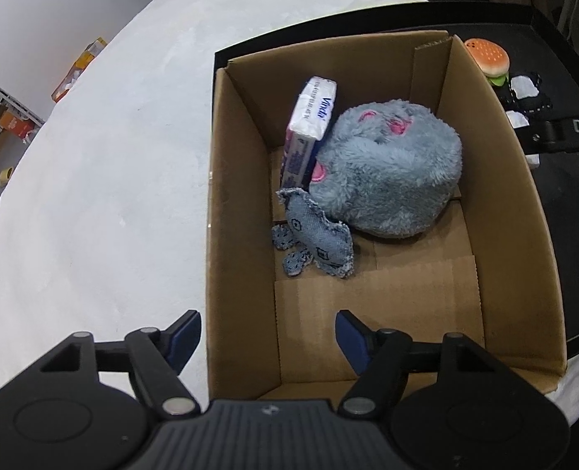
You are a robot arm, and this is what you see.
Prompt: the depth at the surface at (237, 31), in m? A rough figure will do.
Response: approx. 0.34 meters

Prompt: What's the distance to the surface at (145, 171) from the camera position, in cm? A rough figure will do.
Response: approx. 29 centimeters

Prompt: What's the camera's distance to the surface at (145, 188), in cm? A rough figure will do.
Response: approx. 29 centimeters

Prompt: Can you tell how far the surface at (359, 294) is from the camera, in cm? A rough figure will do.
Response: approx. 19 centimeters

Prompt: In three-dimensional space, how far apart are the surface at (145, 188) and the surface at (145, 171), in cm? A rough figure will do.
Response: approx. 2 centimeters

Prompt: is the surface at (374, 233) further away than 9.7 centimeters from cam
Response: yes

